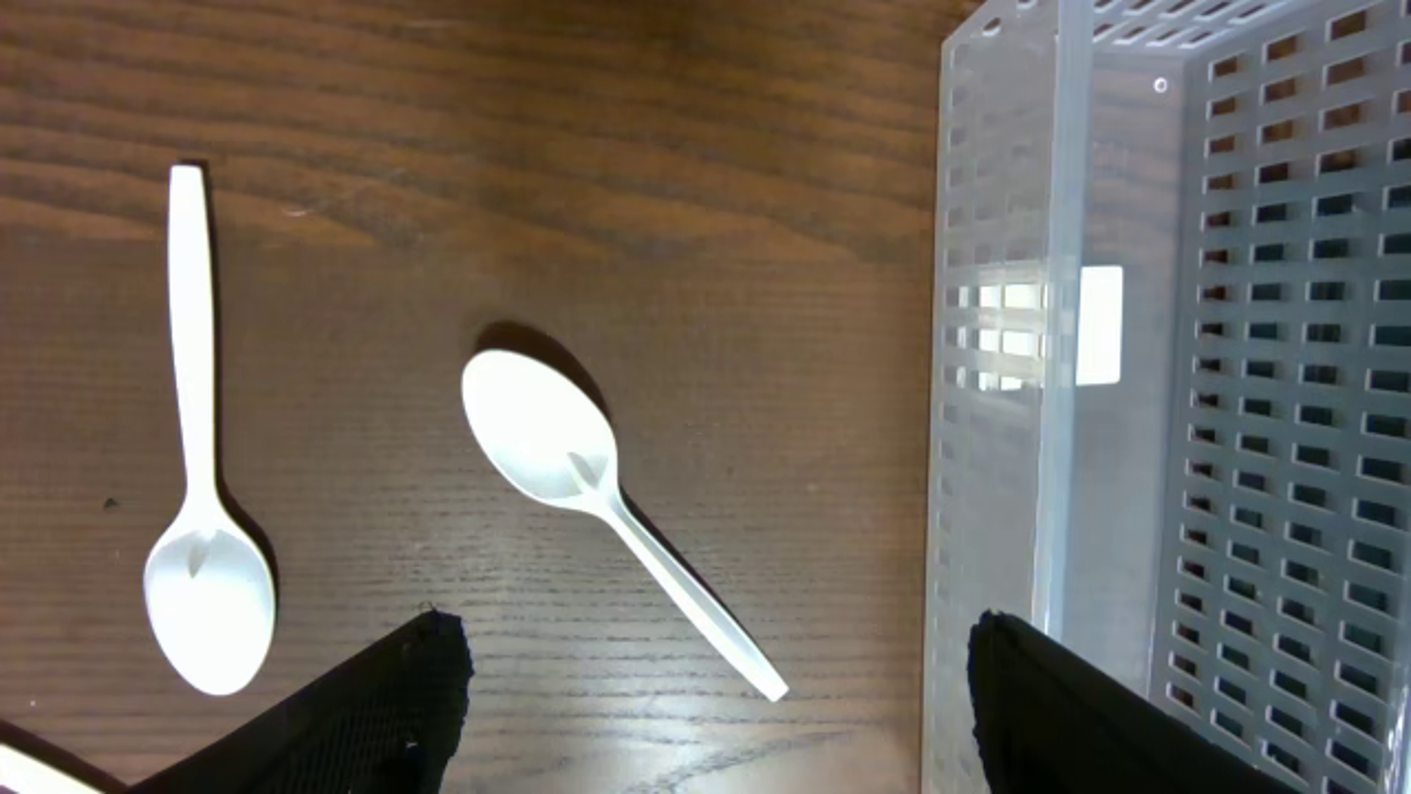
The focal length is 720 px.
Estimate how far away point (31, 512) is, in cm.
22.2
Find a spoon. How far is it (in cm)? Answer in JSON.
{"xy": [541, 428], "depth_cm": 23.8}
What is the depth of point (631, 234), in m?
0.244
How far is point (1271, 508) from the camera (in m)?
0.248
